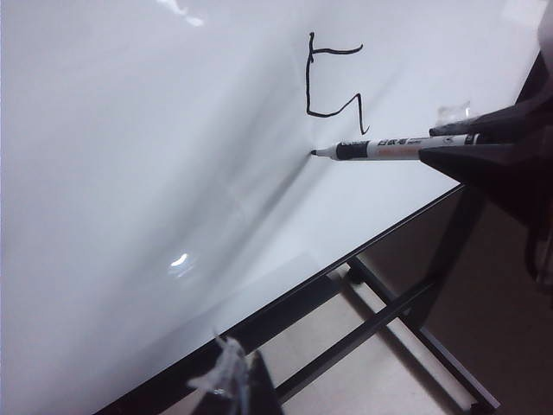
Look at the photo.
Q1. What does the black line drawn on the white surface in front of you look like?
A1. It is an angular, open shape that resembles the number 5.

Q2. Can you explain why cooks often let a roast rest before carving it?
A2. Resting helps the meat hold on to more of its juices when it is cut.

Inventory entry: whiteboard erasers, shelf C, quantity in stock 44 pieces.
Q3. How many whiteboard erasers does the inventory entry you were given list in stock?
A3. 44 pieces

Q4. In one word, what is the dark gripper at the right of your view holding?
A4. Marker

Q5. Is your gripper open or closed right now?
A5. Closed around an object

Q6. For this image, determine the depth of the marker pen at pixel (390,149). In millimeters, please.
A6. 273

